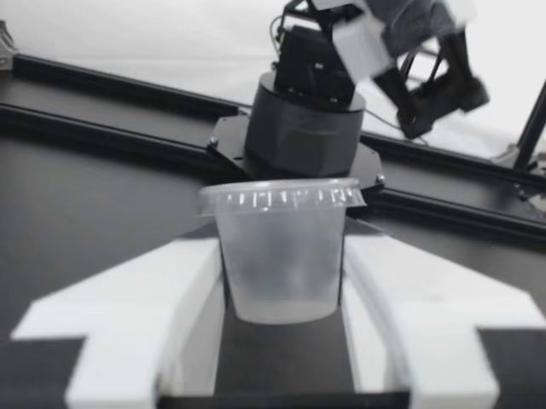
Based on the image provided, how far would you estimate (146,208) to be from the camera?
49.0cm

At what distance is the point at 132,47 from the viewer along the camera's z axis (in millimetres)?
847

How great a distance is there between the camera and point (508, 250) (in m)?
0.56

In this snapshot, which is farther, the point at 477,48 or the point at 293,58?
the point at 477,48

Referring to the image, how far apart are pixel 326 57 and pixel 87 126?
25.8cm

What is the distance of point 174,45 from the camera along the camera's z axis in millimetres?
861

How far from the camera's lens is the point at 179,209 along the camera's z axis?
50.1 cm

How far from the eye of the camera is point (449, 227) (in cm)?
58.2

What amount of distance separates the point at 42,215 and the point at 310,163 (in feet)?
0.85

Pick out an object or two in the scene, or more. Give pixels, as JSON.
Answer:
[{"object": "clear ribbed lid", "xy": [281, 198]}]

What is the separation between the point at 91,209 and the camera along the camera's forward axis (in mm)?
470

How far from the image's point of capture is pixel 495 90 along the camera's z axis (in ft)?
2.73

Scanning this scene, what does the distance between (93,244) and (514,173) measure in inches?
22.24

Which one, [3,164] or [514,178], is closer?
[3,164]

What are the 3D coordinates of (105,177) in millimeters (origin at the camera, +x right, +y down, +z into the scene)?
(-177, -23, 523)

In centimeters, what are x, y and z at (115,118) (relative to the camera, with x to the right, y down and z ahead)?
(-20.6, -9.8, 64.5)

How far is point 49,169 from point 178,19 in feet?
1.38

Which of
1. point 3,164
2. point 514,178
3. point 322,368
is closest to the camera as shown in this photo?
point 322,368
